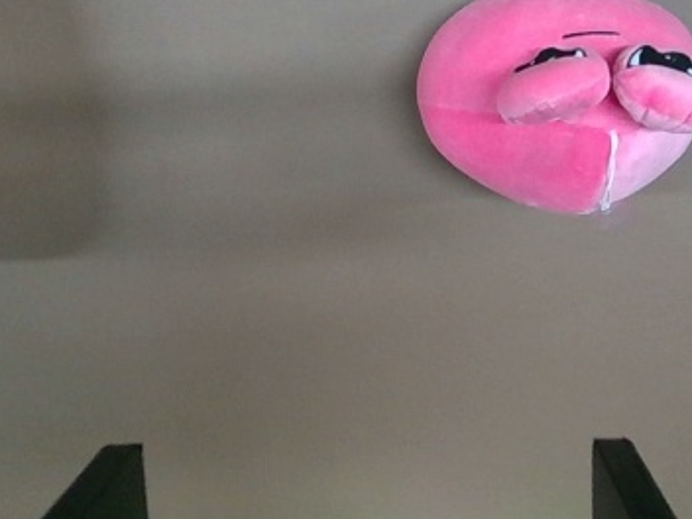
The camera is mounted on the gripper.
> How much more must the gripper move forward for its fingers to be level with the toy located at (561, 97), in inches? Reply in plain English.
Along where the gripper points, the separation between its tips and the toy located at (561, 97) is 9.2 in.
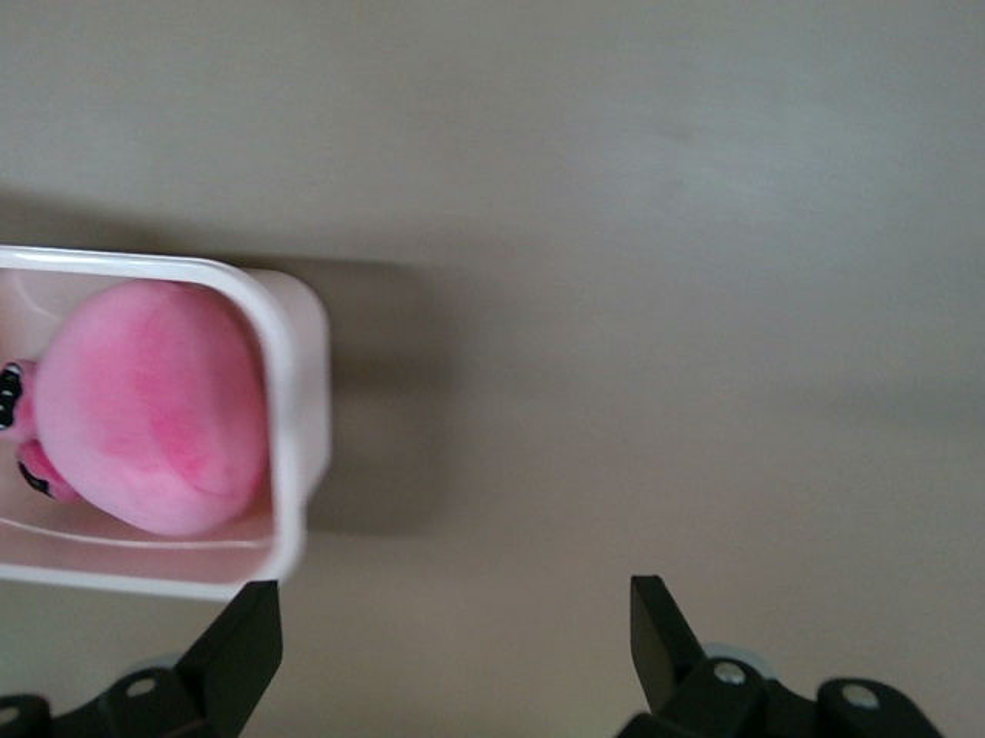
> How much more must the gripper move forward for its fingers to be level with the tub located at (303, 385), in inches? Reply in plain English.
Along where the gripper points, the separation between its tips and the tub located at (303, 385) is 9.6 in.
